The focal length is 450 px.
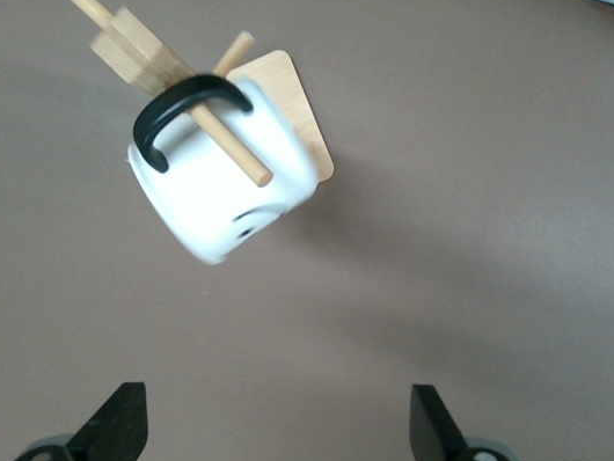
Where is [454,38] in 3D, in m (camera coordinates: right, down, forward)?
(0.172, -0.223, 0.523)

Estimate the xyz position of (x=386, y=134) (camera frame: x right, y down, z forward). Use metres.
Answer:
(0.094, -0.113, 0.535)

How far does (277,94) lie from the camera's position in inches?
20.81

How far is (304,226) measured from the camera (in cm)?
54.8

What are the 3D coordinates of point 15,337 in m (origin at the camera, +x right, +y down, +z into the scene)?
(-0.378, 0.139, 0.576)

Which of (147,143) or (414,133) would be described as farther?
(414,133)

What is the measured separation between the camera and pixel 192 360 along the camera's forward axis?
1.860ft

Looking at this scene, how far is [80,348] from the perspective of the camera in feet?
1.88

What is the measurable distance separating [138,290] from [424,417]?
0.50m

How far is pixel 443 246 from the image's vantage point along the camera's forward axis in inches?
21.33

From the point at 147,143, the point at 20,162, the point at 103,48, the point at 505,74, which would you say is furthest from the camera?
the point at 20,162

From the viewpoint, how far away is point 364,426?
563 millimetres

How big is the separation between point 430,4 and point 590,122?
0.23 meters

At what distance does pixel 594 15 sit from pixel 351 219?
362 mm

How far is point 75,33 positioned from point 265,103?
0.42 metres

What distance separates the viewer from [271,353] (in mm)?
561

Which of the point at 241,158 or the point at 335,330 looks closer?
the point at 241,158

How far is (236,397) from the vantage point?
22.35 inches

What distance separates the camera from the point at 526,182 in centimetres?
53.1

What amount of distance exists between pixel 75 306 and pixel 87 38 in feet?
1.09

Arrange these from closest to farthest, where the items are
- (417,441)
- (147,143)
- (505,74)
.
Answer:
1. (417,441)
2. (147,143)
3. (505,74)

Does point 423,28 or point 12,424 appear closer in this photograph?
point 423,28

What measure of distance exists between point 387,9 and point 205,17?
0.21m
